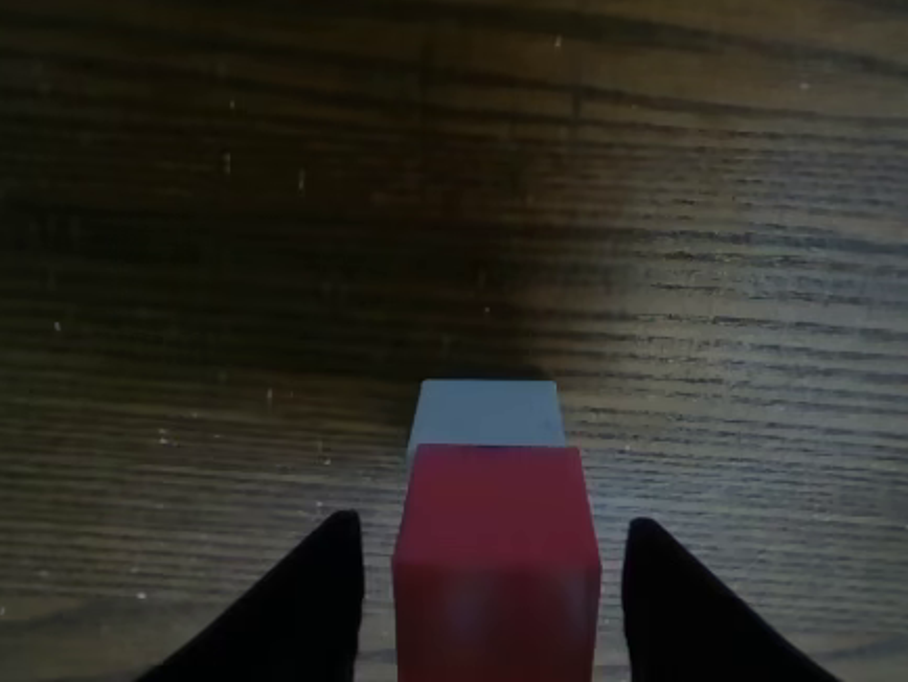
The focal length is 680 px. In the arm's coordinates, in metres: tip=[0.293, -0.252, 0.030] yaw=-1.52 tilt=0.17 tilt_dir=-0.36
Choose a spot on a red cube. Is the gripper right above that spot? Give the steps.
Red cube: pixel (494, 561)
Going straight down, the gripper lands at: (484, 558)
Gap right in the picture ≈ 0.001 m
Gap up in the picture ≈ 0.009 m
Picture right, in the arm's axes = (cos(yaw), sin(yaw)) = (cos(-1.52), sin(-1.52)) = (0.051, -0.999)
Picture up, in the arm's axes = (-sin(yaw), cos(yaw)) = (0.999, 0.051)
Move = gap right × picture right + gap up × picture up = 0.001 × (0.051, -0.999) + 0.009 × (0.999, 0.051) = (0.009, -0.001) m
Goal = tip + move = (0.293, -0.252) + (0.009, -0.001) = (0.302, -0.253) m
Length of the move = √(0.009² + (-0.001)²) = 0.009 m
Lined up (within 0.02 m)? 0.009 < 0.02, so yes
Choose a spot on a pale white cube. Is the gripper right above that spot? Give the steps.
Pale white cube: pixel (488, 415)
Going straight down, the gripper lands at: (484, 558)
Gap right in the picture ≈ 0.001 m
Gap up in the picture ≈ 0.010 m
Picture right, in the arm's axes = (cos(yaw), sin(yaw)) = (cos(-1.52), sin(-1.52)) = (0.051, -0.999)
Picture up, in the arm's axes = (-sin(yaw), cos(yaw)) = (0.999, 0.051)
Move = gap right × picture right + gap up × picture up = 0.001 × (0.051, -0.999) + 0.010 × (0.999, 0.051) = (0.010, 0.000) m
Goal = tip + move = (0.293, -0.252) + (0.010, 0.000) = (0.303, -0.252) m
Length of the move = √(0.010² + 0.000²) = 0.010 m
Lined up (within 0.02 m)? 0.010 < 0.02, so yes
